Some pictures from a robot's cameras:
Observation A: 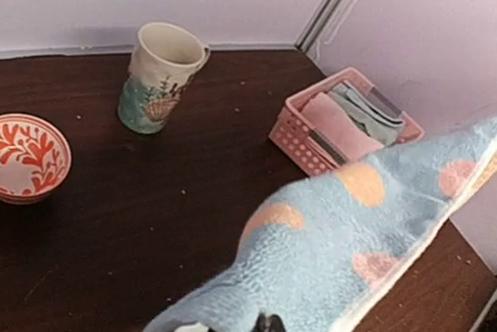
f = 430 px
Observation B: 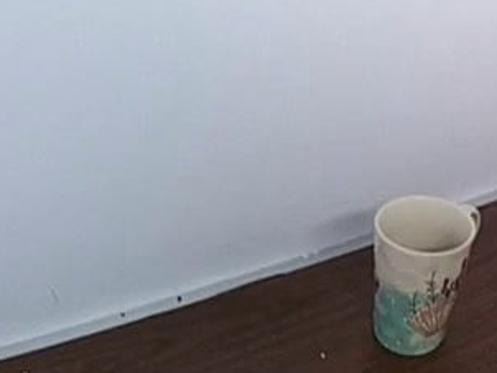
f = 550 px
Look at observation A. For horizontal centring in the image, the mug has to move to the right.
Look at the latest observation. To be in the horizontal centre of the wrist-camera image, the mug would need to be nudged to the left.
